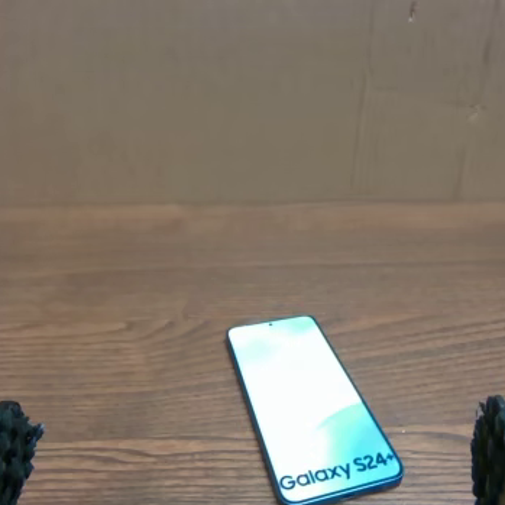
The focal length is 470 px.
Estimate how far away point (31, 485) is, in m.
0.266
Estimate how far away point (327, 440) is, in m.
0.284
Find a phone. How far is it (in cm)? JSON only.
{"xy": [333, 462], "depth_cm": 27.1}
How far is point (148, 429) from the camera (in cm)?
30.0
